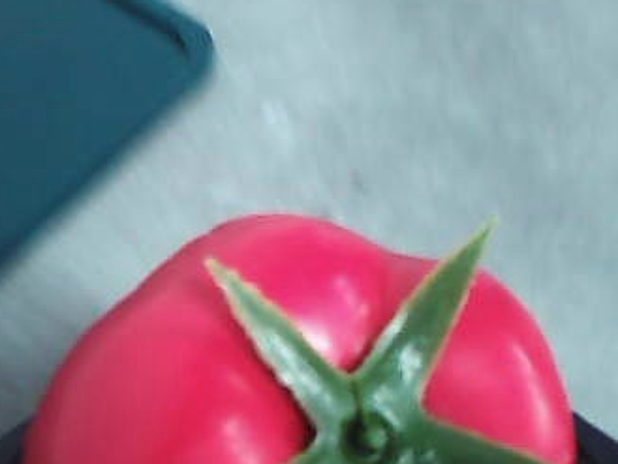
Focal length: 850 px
What depth would a depth sensor at the camera report for the spot at pixel (575, 171) (inches)?
Answer: ~14.3 in
Depth of the spot at pixel (224, 382) from the viewer (inches)?
Answer: ~3.5 in
How far away does the spot at pixel (596, 149) sit from the point where this was shot (inches)?
Answer: ~14.7 in
The spot at pixel (372, 68): less than 20 in from camera? True or false?
Answer: true
how far away is the spot at pixel (468, 275) from the camera in this shot
Use inches.
Answer: ~4.1 in
Is the spot at pixel (329, 143) or the spot at pixel (2, 444) the nearer one?
Answer: the spot at pixel (2, 444)
Find the distance between the spot at pixel (224, 382) and the spot at pixel (596, 149). Use inches.
Answer: ~12.5 in
